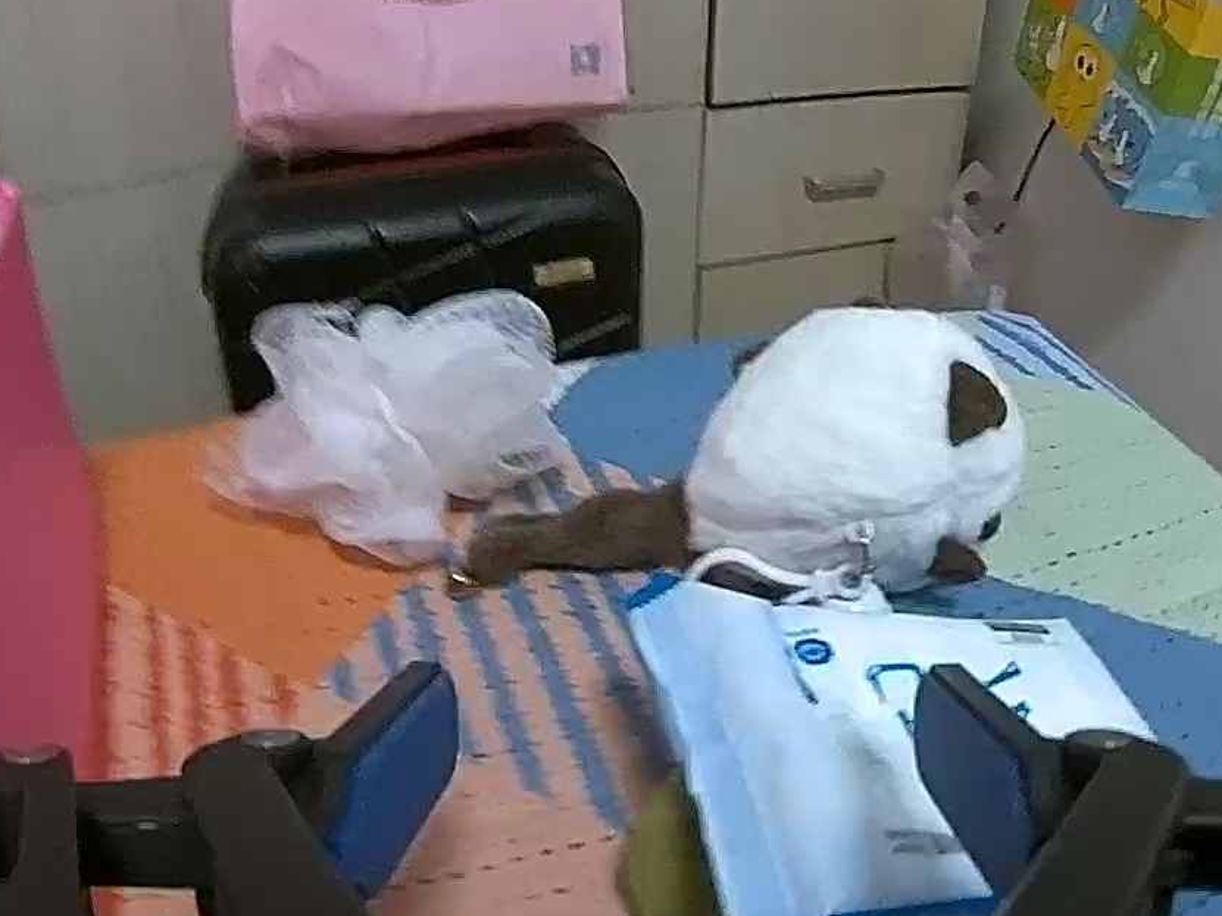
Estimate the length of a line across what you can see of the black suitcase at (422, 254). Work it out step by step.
Actual size ≈ 34.9 cm
Opposite edges: (205, 288), (639, 222)
Apparent size = √((639 − 205)² + (288 − 222)²) = 439 px
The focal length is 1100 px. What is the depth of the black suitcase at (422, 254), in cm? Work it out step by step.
Depth = focal length × actual size / apparent size = 1100 × 34.9 / 439 = 87.4 cm
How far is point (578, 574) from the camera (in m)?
0.293
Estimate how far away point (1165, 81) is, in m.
0.780
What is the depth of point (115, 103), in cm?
85.4
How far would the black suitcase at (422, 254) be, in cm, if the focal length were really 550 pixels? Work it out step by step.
Depth = focal length × actual size / apparent size = 550 × 34.9 / 439 = 43.7 cm
